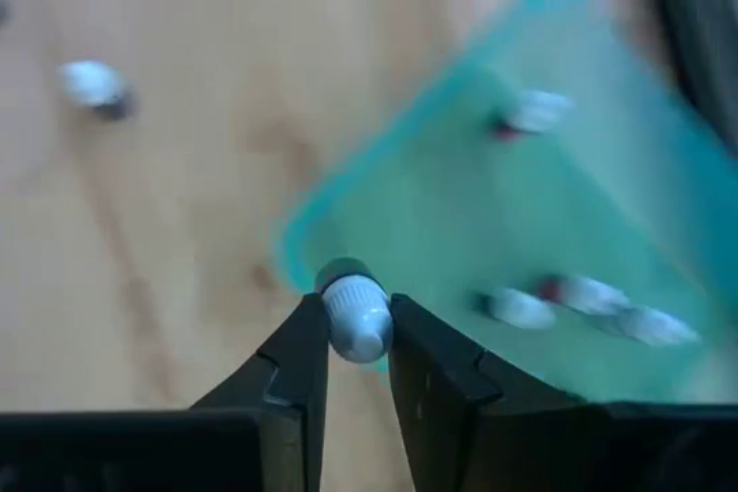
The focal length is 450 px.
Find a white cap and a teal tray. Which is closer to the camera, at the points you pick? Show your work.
White cap: pixel (354, 295), depth ≈ 10.2 cm
Teal tray: pixel (615, 200), depth ≈ 27.2 cm
Comparison: 10.2 < 27.2
Closer to the camera: white cap
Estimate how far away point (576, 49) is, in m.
0.272
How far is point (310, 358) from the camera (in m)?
0.073
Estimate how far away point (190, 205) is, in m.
0.245
